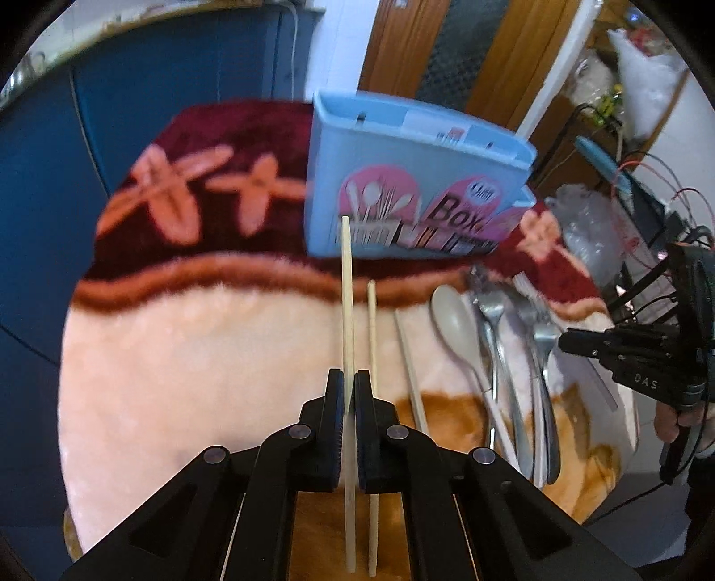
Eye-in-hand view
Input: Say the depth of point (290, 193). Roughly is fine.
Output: I'd estimate 23 centimeters.
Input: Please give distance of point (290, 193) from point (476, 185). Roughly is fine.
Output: My estimate is 15 centimeters.
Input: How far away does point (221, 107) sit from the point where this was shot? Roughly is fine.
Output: The camera is 30 centimeters from point (221, 107).
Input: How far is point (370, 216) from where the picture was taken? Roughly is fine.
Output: 17 centimeters from the camera.
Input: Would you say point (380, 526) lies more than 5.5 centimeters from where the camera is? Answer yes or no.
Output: Yes
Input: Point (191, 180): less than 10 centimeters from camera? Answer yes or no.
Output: No
